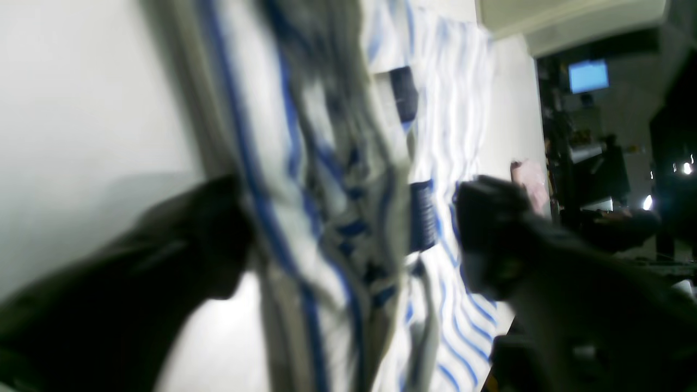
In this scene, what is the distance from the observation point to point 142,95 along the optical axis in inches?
3.02

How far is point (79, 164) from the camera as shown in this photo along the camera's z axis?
0.066 meters

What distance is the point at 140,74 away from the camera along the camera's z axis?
7.6 cm
